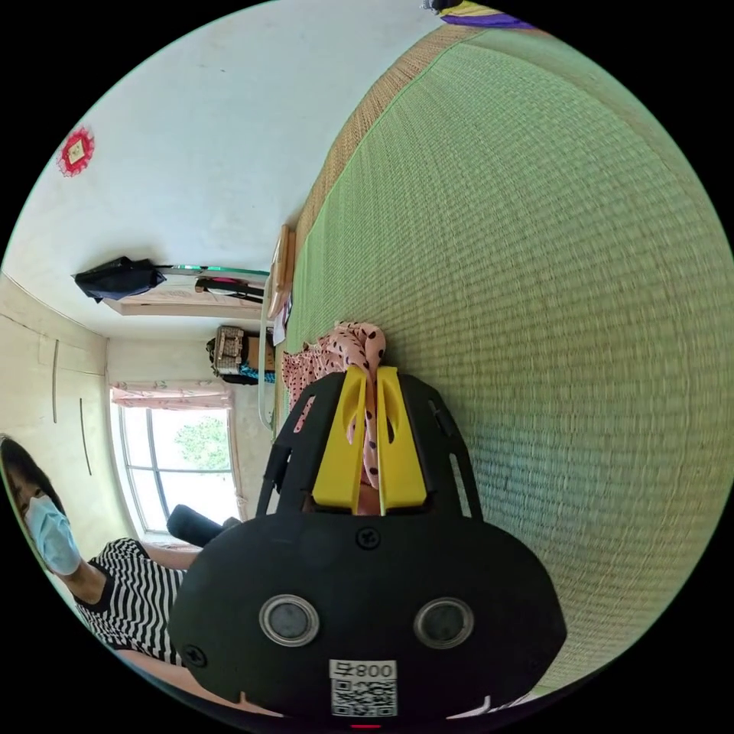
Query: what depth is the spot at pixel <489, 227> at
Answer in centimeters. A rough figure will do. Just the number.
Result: 11
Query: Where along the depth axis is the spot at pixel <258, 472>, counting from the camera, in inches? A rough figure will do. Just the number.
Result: 107
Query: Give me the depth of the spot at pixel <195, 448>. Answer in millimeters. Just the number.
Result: 2355
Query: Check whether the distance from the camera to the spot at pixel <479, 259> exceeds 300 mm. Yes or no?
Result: no
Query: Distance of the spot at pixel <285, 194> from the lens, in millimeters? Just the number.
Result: 633
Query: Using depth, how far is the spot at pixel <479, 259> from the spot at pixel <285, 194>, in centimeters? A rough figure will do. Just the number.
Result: 90
